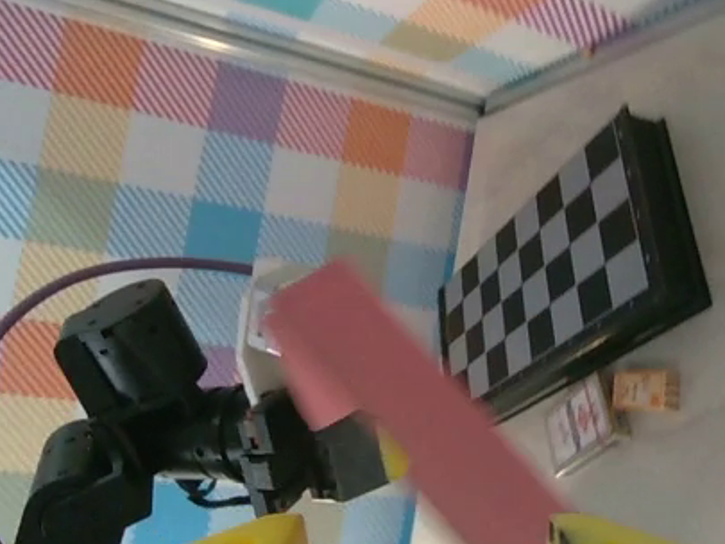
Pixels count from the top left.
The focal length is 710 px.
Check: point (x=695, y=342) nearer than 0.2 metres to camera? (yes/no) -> No
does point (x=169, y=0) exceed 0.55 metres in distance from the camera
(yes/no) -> Yes
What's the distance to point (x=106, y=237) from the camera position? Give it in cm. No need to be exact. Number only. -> 85
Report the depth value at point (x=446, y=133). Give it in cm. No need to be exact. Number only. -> 99
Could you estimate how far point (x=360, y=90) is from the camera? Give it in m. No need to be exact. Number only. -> 0.94
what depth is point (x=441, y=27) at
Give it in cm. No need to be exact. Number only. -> 77
